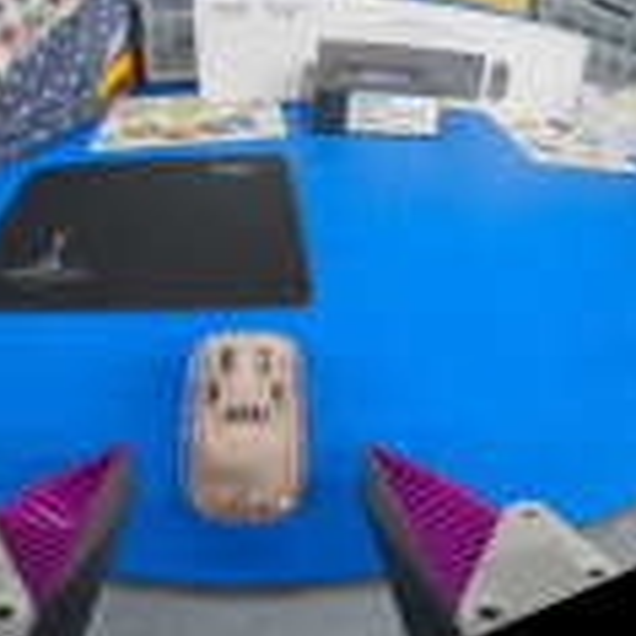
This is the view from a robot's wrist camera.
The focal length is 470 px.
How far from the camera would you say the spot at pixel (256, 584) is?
Roughly 180 mm.
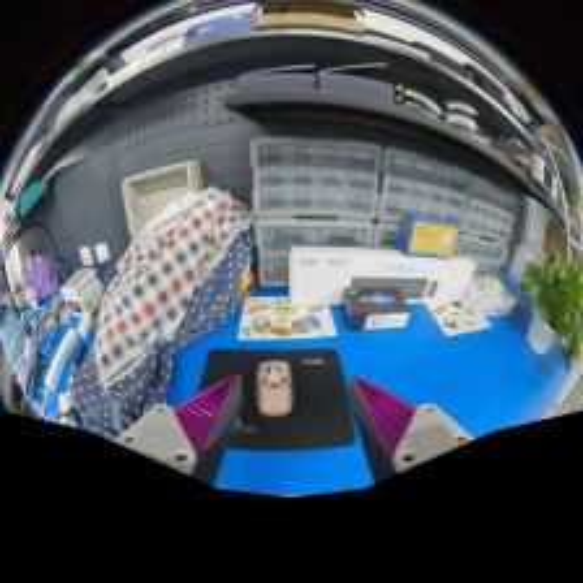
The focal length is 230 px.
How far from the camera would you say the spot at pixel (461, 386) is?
Roughly 336 mm.
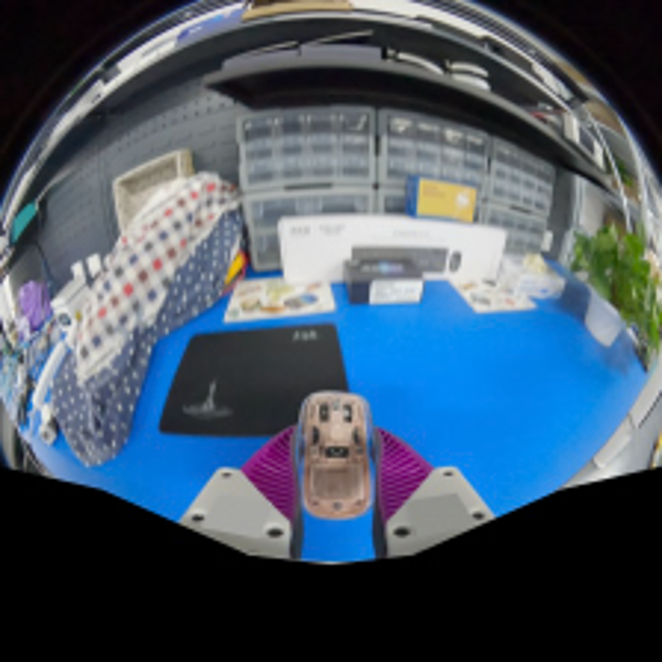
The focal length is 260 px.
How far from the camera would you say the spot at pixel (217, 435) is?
Roughly 275 mm.
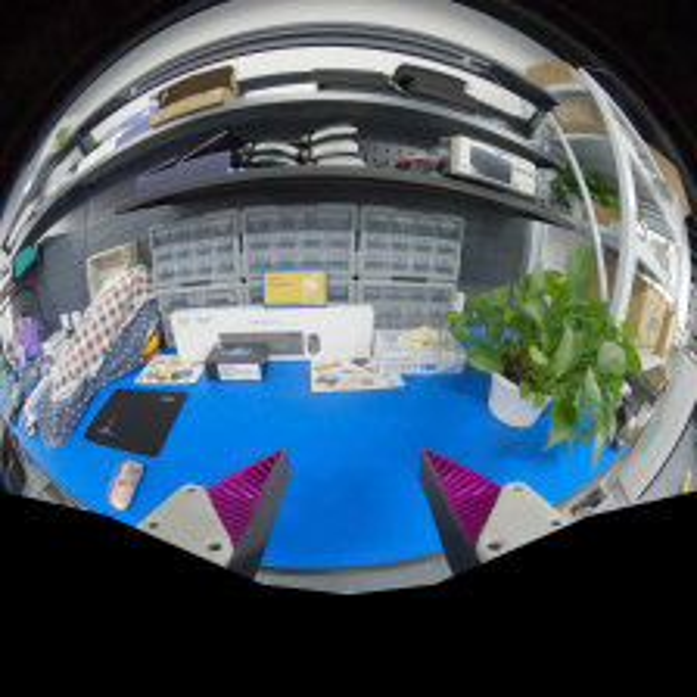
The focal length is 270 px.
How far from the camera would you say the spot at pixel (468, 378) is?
Roughly 642 mm.
